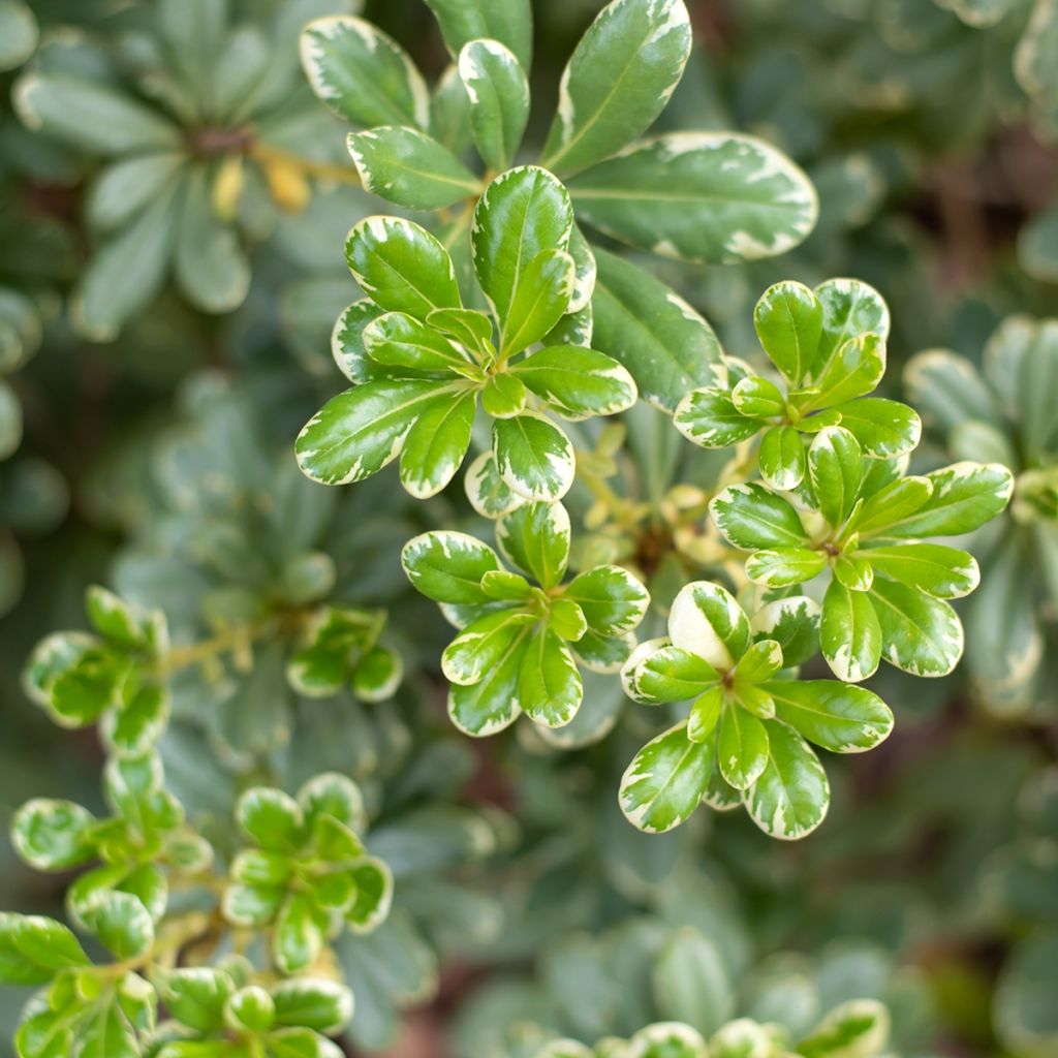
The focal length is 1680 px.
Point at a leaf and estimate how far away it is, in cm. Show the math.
Pixel: (699, 198)
Edges: (570, 189), (818, 207)
Span in the image = √((818 − 570)² + (207 − 189)²) = 249 px
Real span ≈ 6.0 cm
Depth = focal length × real span / span in the image = 1680 × 6.0 / 249 = 40.5 cm
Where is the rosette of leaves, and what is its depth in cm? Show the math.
Pixel: (464, 350)
Edges: (343, 484), (568, 198)
Span in the image = √((568 − 343)² + (484 − 198)²) = 364 px
Real span ≈ 7.6 cm
Depth = focal length × real span / span in the image = 1680 × 7.6 / 364 = 35.1 cm
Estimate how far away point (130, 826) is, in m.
0.427
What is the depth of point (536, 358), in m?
0.359
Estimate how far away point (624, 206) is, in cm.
40.7
